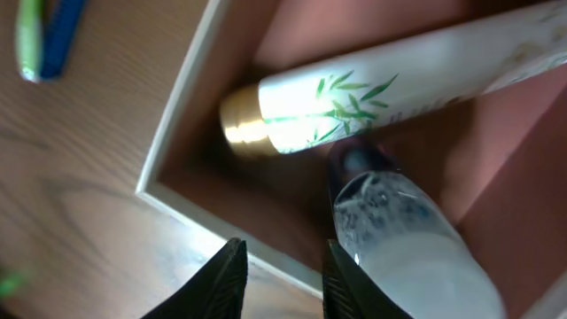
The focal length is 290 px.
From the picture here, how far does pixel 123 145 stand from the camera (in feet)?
0.747

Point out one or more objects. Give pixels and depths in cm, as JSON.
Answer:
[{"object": "gold cap", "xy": [246, 120], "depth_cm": 16.4}, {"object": "white wall", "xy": [182, 97], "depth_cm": 12.5}]

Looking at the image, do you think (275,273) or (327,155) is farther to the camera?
(327,155)

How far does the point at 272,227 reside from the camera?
0.537ft

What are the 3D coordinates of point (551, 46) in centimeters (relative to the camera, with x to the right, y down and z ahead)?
(12.5, -5.2, 13.2)

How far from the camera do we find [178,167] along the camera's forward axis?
0.539 ft

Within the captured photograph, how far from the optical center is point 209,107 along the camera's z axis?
16.4cm

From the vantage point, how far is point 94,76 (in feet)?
0.714

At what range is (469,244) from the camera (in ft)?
0.623

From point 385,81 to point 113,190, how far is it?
0.735 feet

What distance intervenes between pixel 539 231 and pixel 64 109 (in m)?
0.327

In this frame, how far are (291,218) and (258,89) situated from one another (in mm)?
87

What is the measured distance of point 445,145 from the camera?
20.0cm

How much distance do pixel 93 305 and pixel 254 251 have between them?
0.758 feet

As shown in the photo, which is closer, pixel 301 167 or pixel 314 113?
pixel 314 113

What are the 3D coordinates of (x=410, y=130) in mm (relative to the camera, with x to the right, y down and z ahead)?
(91, -19, 200)

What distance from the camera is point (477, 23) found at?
0.466ft

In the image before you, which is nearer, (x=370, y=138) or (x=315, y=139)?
(x=315, y=139)
